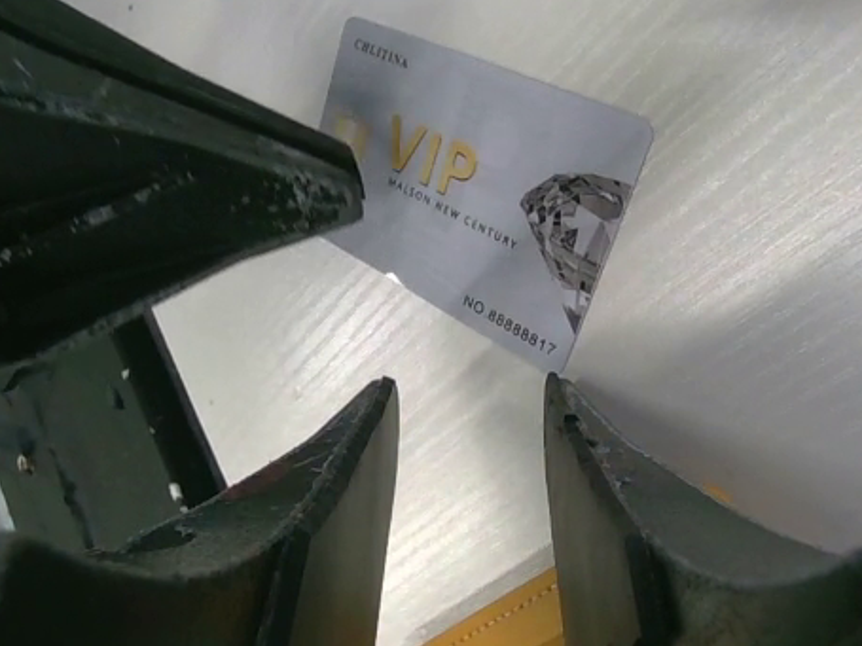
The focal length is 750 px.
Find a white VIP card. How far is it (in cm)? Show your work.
Pixel: (501, 175)
Edge pixels: (420, 295), (503, 69)
Apparent size = sqrt((503 - 420)**2 + (295 - 69)**2) = 241 px
True size ~ 5.3 cm
Depth = focal length * true size / apparent size = 750 * 5.3 / 241 = 16.5 cm
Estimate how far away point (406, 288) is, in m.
0.173
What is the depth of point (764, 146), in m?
0.124
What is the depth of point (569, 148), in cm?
14.5
